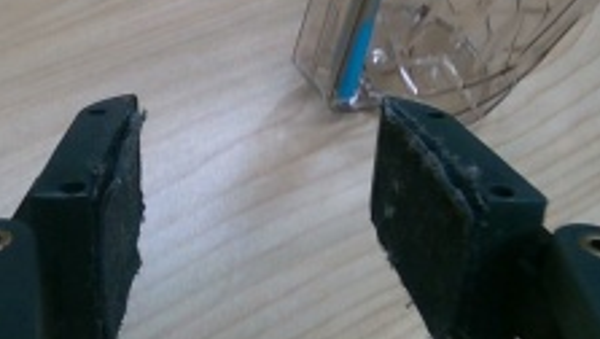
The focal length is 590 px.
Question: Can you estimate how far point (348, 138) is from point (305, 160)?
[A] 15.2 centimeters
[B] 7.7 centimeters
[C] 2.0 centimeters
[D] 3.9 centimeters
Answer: C

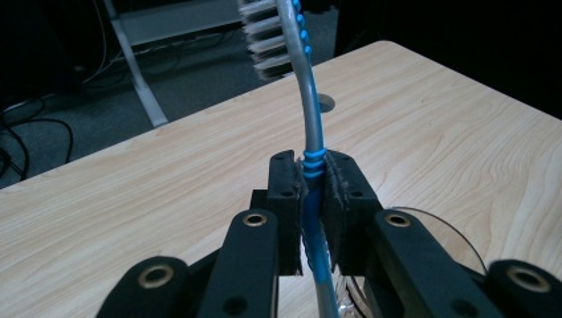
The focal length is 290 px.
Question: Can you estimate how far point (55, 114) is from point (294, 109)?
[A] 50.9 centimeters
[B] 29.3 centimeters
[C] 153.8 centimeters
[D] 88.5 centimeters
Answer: C

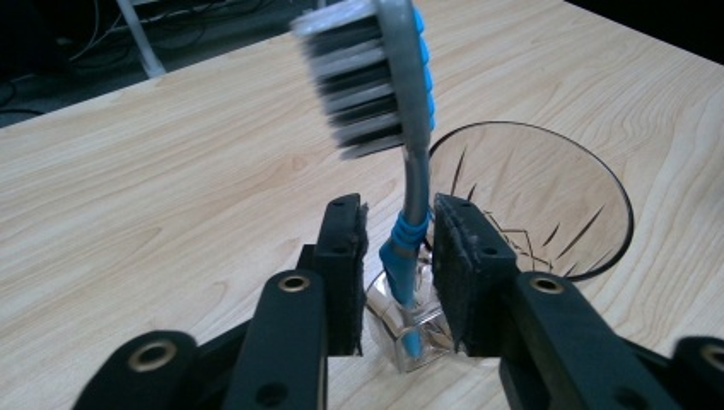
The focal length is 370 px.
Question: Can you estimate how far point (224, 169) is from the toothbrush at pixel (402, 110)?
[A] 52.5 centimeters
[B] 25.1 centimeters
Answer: B

